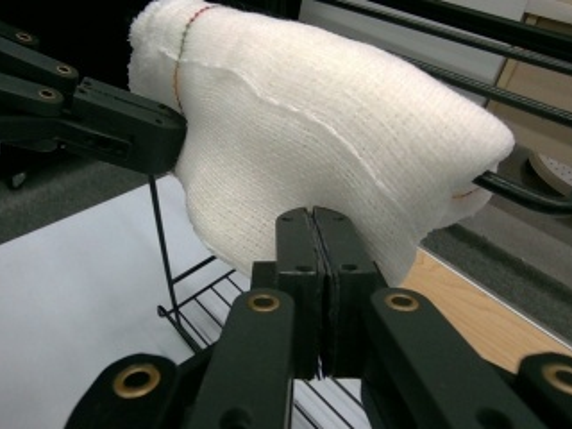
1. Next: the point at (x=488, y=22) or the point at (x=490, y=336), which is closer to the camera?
The point at (x=490, y=336)
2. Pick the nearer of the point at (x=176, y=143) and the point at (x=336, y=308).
The point at (x=336, y=308)
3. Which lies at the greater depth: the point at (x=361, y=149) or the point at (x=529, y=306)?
The point at (x=529, y=306)
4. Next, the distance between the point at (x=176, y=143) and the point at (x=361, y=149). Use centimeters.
7.5 cm
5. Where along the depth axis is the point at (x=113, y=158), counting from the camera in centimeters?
14.5 cm
